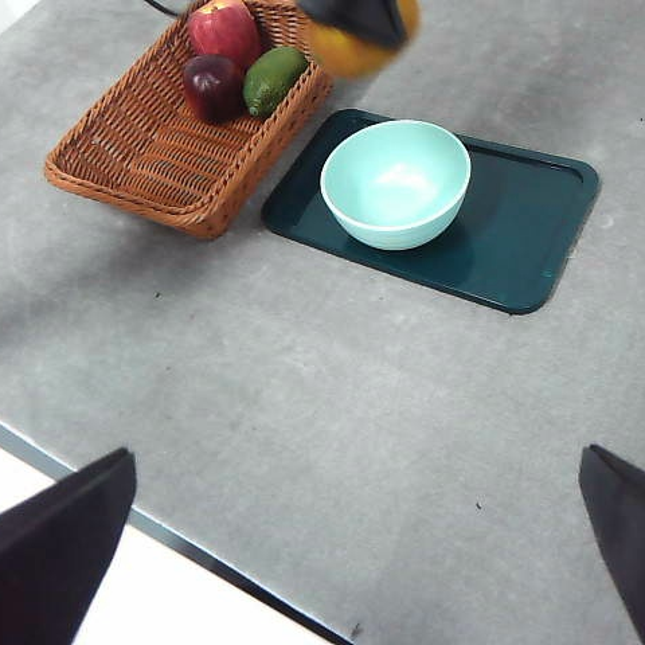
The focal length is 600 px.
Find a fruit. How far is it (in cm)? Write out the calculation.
Position in the image: (222, 27)
Endpoints: (188, 34), (258, 34)
Span in the image = 258 - 188 = 70 px
Physical span ≈ 7.0 cm
Depth = focal length * physical span / span in the image = 600 * 7.0 / 70 = 60.0 cm
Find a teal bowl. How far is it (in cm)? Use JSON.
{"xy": [395, 178], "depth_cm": 53.0}
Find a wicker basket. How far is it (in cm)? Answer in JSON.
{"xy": [139, 155], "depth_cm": 61.6}
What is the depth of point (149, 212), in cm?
50.0
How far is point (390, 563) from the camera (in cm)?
38.6
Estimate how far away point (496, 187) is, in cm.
53.1
